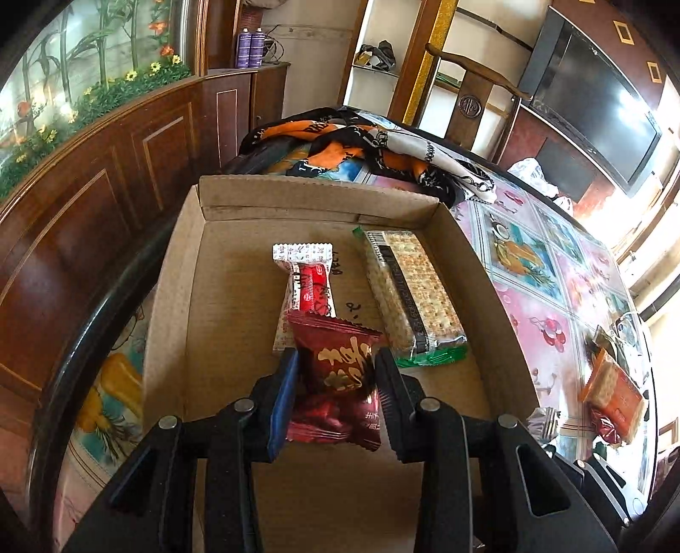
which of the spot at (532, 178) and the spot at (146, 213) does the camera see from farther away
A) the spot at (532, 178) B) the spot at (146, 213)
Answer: A) the spot at (532, 178)
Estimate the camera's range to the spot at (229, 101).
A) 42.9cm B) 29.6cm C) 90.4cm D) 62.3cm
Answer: C) 90.4cm
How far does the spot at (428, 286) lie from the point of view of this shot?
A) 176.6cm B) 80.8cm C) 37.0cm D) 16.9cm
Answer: D) 16.9cm
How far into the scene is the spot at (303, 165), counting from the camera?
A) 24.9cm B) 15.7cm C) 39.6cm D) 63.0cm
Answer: A) 24.9cm
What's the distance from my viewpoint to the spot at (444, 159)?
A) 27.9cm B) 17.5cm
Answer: A) 27.9cm
